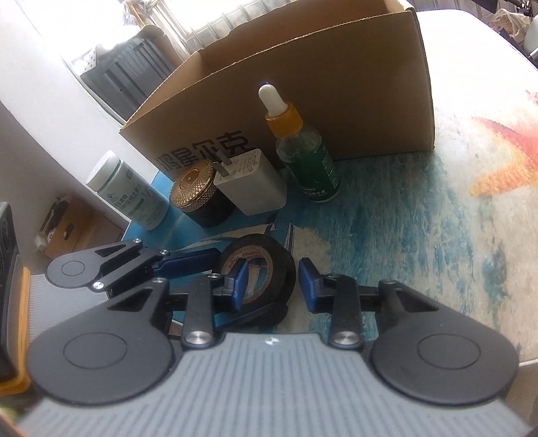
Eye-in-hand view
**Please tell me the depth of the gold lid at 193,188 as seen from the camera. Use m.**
0.219 m

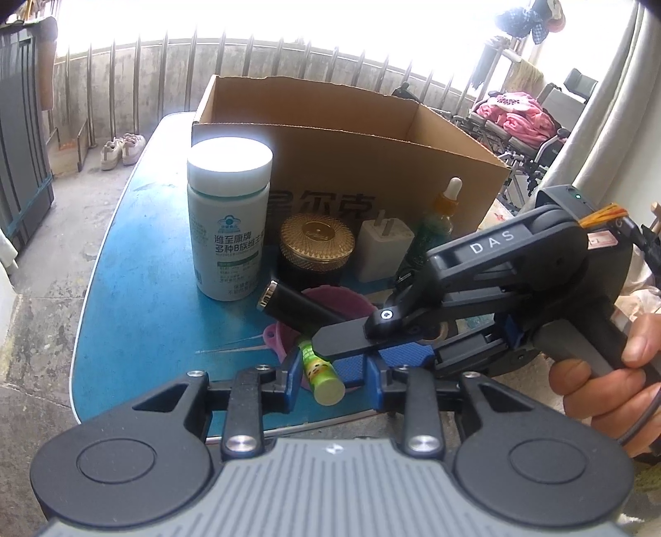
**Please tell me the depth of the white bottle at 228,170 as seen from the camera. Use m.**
0.150 m

